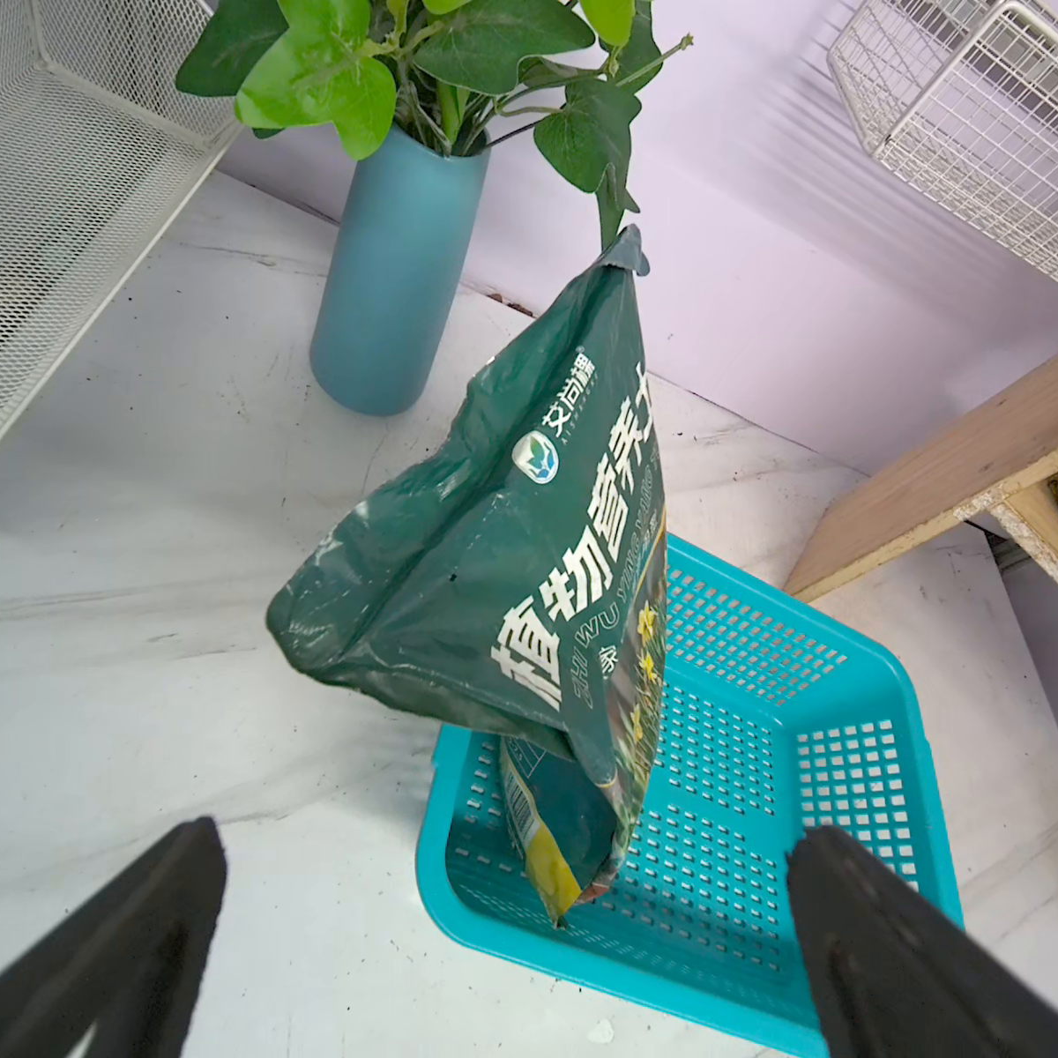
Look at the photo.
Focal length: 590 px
Which vertical direction in the image is the blue pot near <409, 218> from the teal basket near <791, 736>? Answer up or down. Answer: Up.
Using the teal basket near <791, 736> as the anchor, say whether the tall dark green fertilizer bag near <473, 600> is right or left of it in the image. Answer: Left.
in the photo, does the tall dark green fertilizer bag near <473, 600> have to go down or up to get to the blue pot near <409, 218>? Answer: Up.
Which horizontal direction does the teal basket near <791, 736> take toward the blue pot near <409, 218> in this image, right or left? Answer: Left.
The blue pot near <409, 218> stays put; to reach it, must the tall dark green fertilizer bag near <473, 600> move farther from the camera or closer to it? Answer: Farther.
Compared with 3.6 cm, is the blue pot near <409, 218> wider? Reply YES or NO. Answer: YES.
quick depth q: does the teal basket near <791, 736> need to go farther from the cam or closer to the cam to get to the tall dark green fertilizer bag near <473, 600>? Answer: Closer.
